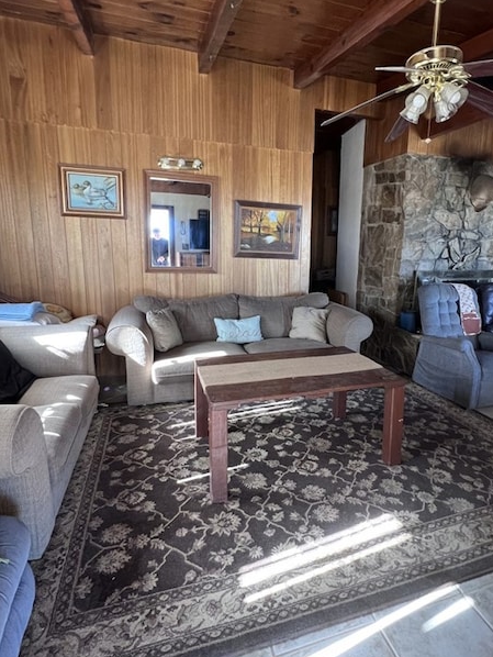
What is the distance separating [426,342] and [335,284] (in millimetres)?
2389

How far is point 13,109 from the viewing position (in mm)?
3393

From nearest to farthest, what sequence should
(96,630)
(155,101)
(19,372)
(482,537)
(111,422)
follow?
(96,630), (482,537), (19,372), (111,422), (155,101)

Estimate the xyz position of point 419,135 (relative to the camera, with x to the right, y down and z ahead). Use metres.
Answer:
(1.79, -1.99, 3.82)

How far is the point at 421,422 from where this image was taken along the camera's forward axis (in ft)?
9.41

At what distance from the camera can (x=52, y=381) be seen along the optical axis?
2587 mm

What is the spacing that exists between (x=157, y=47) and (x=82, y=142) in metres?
1.10

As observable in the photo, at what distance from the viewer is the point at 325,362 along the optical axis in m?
2.68

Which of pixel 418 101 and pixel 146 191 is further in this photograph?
pixel 146 191

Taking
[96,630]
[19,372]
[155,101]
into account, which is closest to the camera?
[96,630]

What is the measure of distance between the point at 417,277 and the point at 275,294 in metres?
1.56

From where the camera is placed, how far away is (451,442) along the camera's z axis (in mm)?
2588

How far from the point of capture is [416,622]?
1414 millimetres

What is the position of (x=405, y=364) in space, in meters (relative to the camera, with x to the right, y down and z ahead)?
(1.65, 0.36, 3.92)

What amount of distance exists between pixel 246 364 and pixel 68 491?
121cm

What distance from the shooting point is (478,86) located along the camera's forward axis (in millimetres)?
1987

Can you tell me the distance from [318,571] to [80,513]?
119 centimetres

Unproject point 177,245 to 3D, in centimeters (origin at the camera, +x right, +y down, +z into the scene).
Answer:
(-67, -84, 396)

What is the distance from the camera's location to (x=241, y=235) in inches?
162

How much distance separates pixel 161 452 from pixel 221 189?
261 cm

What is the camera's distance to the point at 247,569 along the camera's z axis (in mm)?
1688

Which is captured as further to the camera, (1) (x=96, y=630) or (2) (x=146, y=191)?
(2) (x=146, y=191)

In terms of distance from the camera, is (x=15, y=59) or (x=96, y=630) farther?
(x=15, y=59)
